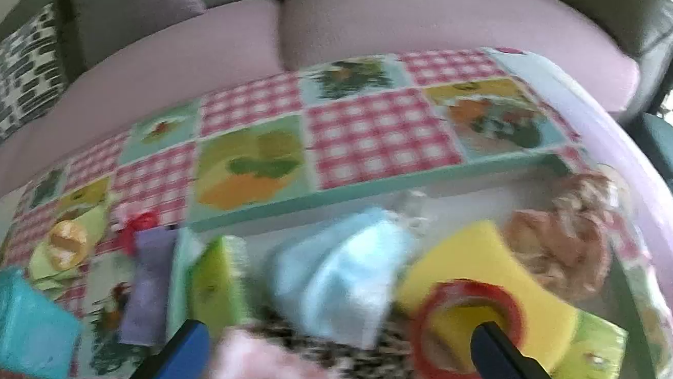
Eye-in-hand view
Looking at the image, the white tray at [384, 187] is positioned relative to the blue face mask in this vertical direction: up.
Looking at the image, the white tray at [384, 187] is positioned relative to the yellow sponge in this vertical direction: up.
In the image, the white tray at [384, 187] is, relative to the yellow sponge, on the left.
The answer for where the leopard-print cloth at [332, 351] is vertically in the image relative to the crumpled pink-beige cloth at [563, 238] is down.
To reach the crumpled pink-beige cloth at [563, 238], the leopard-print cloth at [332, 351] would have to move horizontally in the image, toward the right.
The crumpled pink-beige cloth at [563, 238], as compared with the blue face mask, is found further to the right in the image.
